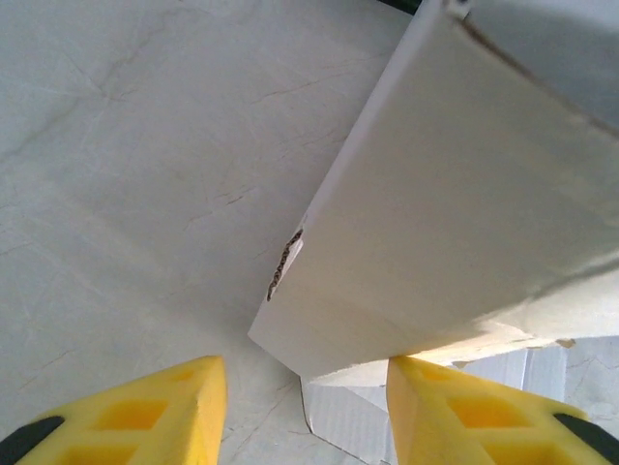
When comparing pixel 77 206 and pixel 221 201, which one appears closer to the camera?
pixel 77 206

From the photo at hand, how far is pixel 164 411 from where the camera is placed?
66mm

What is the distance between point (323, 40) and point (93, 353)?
0.667ft

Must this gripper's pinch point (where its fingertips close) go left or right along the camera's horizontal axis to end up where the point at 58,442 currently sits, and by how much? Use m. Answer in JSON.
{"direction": "left", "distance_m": 0.038}

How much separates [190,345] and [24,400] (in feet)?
0.178

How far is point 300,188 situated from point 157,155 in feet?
0.223

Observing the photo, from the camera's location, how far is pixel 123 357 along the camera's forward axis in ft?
0.452

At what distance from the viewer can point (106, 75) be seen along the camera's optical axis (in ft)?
0.540

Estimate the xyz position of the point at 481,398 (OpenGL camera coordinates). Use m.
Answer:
(0.033, -0.031, -0.070)

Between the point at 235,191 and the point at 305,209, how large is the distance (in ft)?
0.116

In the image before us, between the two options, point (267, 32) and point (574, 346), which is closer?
point (267, 32)

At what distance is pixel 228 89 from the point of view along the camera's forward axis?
18.9 cm

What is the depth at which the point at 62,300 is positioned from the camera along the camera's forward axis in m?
0.135

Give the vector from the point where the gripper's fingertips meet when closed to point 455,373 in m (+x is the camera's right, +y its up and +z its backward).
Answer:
(0.031, 0.006, 0.014)

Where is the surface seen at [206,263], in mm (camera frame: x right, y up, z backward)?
(-41, -13, -160)

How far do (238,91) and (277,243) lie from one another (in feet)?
0.264

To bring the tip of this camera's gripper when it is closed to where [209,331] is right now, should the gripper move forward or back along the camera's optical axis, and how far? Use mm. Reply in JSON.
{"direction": "forward", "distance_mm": 60}

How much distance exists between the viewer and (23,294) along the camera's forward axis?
0.428ft

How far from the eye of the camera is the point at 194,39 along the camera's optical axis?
0.189 metres

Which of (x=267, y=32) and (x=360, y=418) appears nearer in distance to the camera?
(x=360, y=418)

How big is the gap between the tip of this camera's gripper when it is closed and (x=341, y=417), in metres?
0.088

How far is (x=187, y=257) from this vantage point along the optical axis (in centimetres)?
15.8

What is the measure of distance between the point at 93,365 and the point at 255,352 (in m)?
0.060

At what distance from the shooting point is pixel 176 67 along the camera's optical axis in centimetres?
18.0

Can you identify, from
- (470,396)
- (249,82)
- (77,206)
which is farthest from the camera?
(249,82)

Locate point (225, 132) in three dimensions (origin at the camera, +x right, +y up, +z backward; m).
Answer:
(-0.037, 0.049, -0.182)

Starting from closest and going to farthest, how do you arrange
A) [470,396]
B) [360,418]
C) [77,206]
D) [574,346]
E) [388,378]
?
[470,396] < [388,378] < [77,206] < [360,418] < [574,346]
